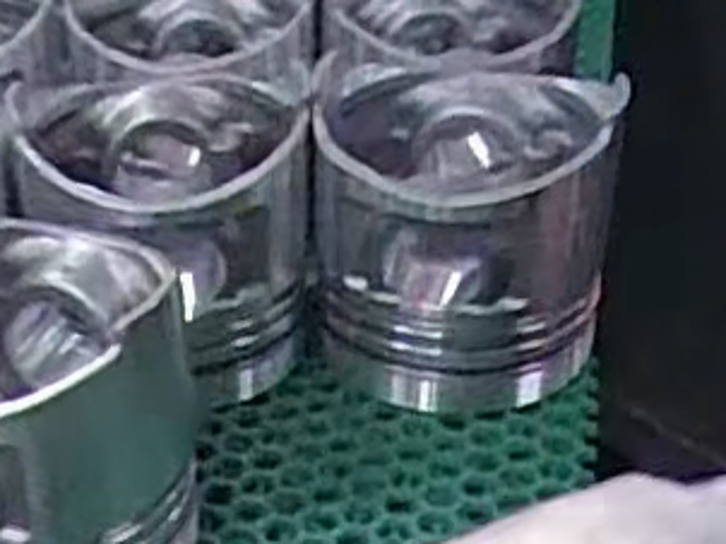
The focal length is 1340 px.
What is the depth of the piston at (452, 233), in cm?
42.4
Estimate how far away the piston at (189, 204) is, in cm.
43.3
